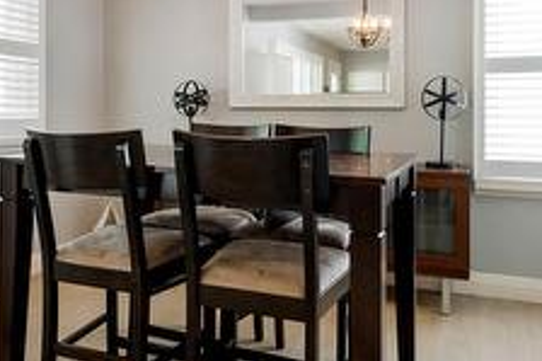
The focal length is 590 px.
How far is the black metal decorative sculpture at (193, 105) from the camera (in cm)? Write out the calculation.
Edges: (204, 84), (177, 113)
True size ≈ 29.9 cm
Size in the image = √((204 − 177)² + (113 − 84)²) = 40 px
Depth = focal length × true size ÷ size in the image = 590 × 29.9 ÷ 40 = 441.0 cm
